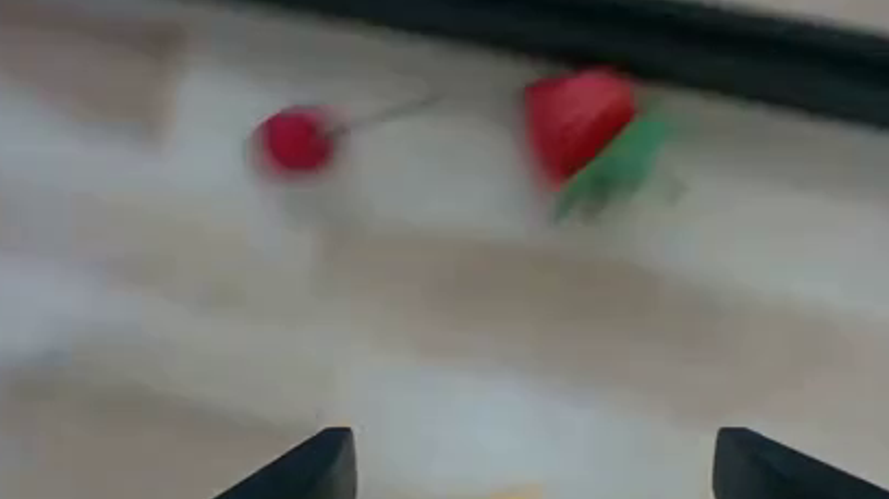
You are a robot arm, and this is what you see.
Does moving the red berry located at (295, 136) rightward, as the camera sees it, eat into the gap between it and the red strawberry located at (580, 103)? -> Yes
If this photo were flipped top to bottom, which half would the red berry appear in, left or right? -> Left
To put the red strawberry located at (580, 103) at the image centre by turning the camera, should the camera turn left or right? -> Right
